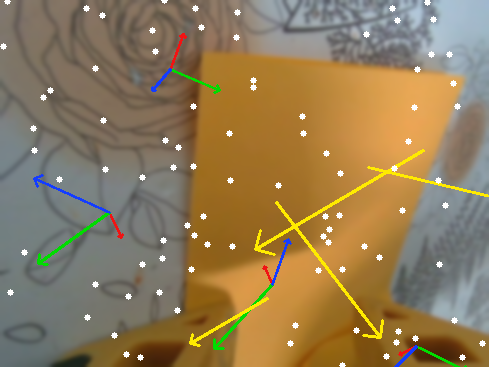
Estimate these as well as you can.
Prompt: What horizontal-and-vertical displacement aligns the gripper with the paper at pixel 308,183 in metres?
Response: Right: 0.00 m, then up: 0.03 m.

